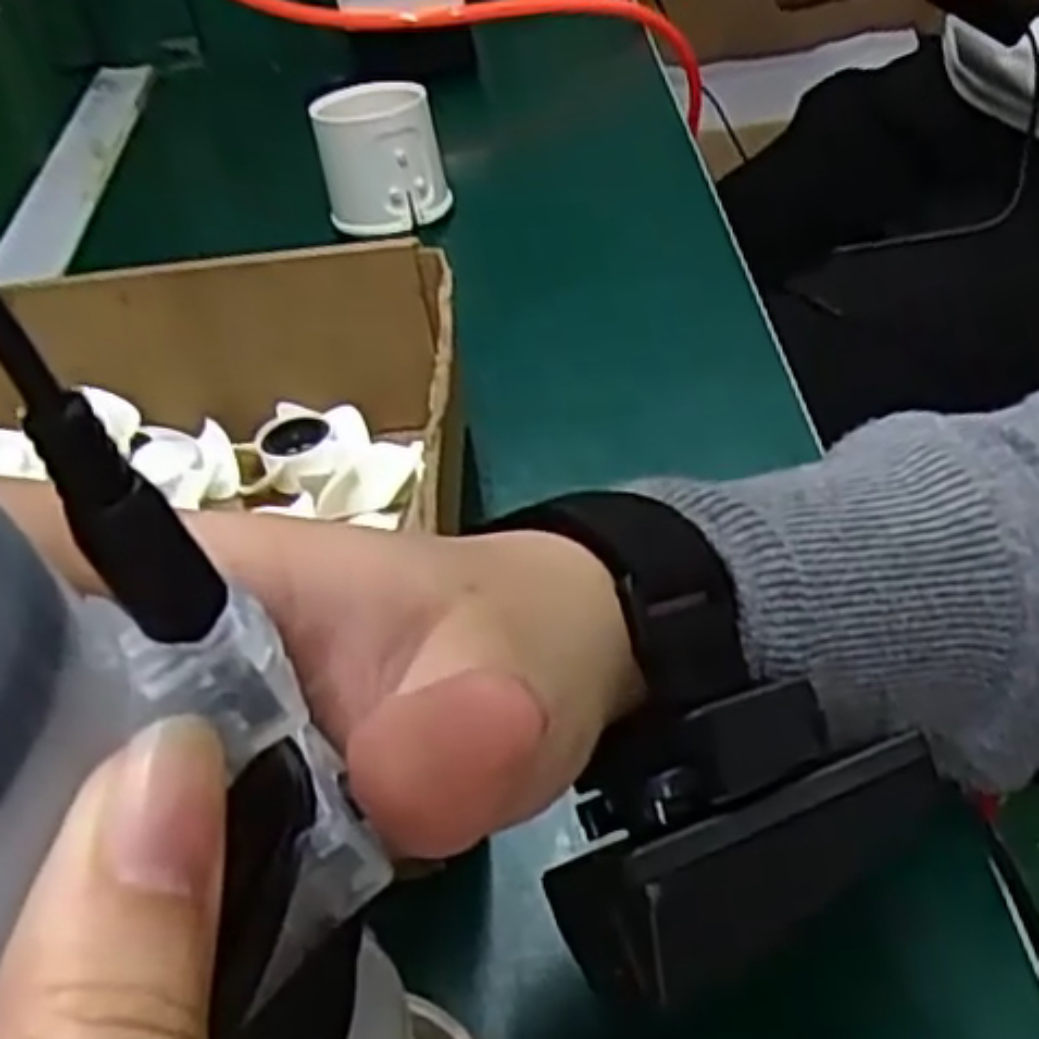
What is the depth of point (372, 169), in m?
0.541
